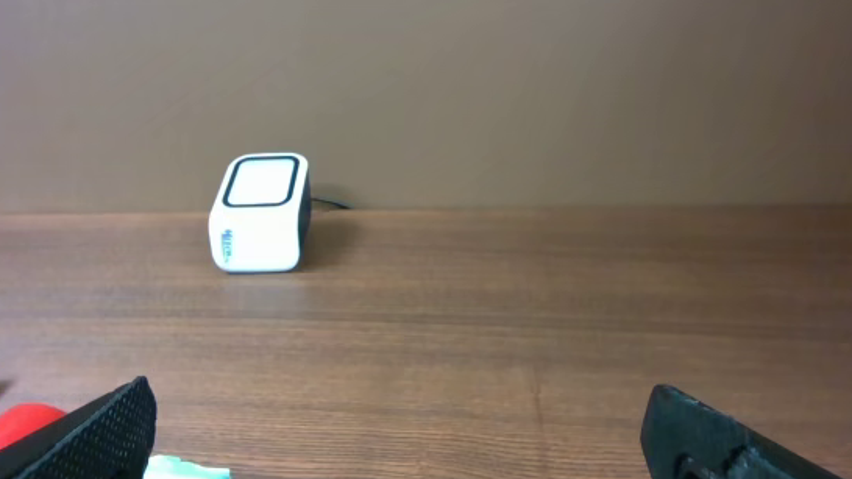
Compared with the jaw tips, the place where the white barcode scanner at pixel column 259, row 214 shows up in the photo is higher.
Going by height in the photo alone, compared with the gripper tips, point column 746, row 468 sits lower.
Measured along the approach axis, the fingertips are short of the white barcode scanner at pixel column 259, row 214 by 14.9 in.
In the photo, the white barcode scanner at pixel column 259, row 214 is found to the left of the gripper.
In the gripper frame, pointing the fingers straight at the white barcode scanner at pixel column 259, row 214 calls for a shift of 5.5 in to the left and 5.0 in down.
